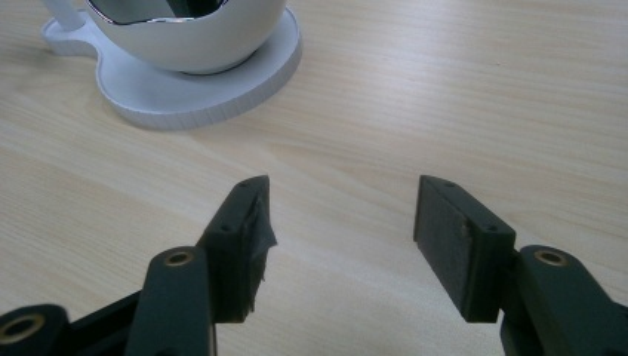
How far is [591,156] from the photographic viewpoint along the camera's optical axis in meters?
0.17

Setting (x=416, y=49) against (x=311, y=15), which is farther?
(x=311, y=15)

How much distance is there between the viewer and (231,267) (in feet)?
0.23

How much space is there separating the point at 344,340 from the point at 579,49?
25.3 cm

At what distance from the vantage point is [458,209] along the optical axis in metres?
0.08

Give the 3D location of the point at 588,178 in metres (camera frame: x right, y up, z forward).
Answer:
(0.143, -0.001, 0.166)

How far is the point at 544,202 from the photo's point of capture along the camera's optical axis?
0.16 meters

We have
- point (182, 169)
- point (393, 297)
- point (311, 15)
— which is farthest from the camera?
point (311, 15)

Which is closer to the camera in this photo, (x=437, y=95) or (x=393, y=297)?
(x=393, y=297)

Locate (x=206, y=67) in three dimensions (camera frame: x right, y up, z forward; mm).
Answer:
(-71, 73, 214)

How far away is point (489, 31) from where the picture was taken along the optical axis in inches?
9.86

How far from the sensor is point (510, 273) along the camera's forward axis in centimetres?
7.0

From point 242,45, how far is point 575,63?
0.23m

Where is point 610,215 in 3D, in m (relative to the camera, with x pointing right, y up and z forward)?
(0.143, -0.018, 0.153)

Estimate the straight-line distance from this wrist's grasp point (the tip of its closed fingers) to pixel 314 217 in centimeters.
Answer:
6.2

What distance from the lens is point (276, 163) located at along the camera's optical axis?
196 millimetres

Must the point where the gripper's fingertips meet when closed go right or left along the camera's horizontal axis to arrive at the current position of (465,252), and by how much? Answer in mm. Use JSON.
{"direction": "right", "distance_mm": 26}

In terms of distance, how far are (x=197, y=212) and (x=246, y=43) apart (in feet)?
0.36

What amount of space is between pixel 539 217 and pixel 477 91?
0.312ft

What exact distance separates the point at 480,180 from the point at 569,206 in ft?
0.14

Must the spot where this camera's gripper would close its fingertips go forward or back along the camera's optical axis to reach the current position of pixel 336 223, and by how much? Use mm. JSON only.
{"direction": "forward", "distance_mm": 56}

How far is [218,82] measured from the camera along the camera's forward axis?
0.748 feet

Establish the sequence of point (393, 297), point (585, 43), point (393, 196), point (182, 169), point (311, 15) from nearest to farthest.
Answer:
point (393, 297) → point (393, 196) → point (182, 169) → point (585, 43) → point (311, 15)

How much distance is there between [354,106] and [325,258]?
10.8 centimetres

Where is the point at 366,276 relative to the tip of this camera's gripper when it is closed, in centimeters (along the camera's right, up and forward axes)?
(1.6, -4.0, 3.9)

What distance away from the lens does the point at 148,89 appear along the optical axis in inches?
9.11

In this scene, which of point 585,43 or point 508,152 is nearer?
point 508,152
